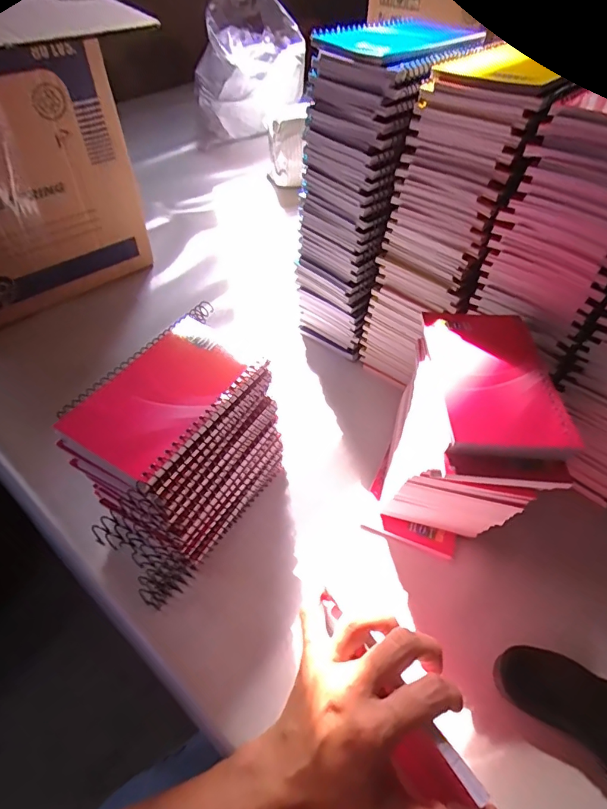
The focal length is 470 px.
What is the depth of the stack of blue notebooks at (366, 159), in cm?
48.7
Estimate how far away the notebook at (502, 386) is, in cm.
33.4
